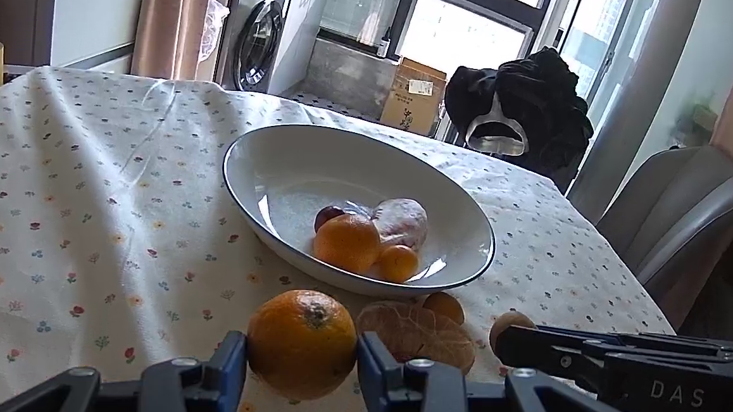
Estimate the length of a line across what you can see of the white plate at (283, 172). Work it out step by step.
Actual size ≈ 19.6 cm
Opposite edges: (223, 164), (490, 262)
Size in the image = √((490 − 223)² + (262 − 164)²) = 284 px
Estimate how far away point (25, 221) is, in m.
0.269
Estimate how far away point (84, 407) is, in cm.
7.8
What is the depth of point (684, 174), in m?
0.954
